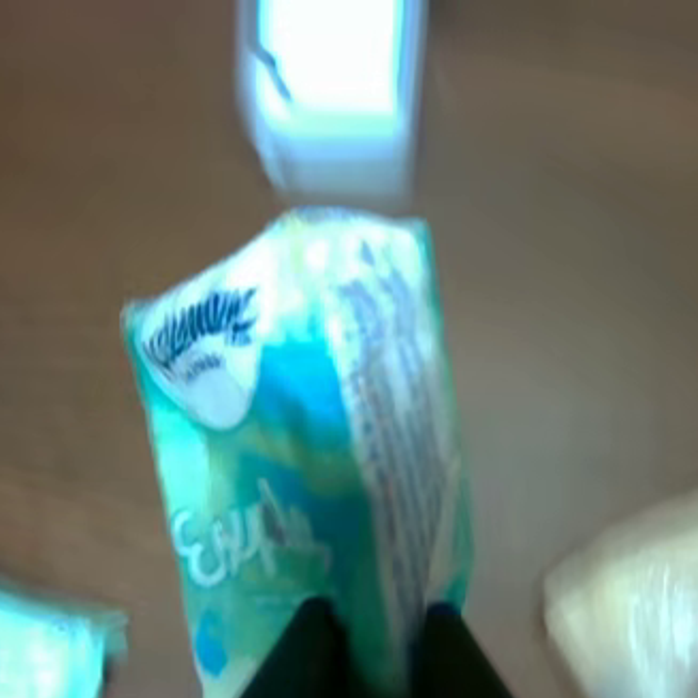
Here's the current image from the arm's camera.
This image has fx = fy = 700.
**In the hand cam, gripper up or down to aim squarely at the wipes pack at (357, 545)?**
up

**what depth is the wipes pack at (357, 545) at
Report lengths in millimeters. Write numbers in words.**
eighty-four millimetres

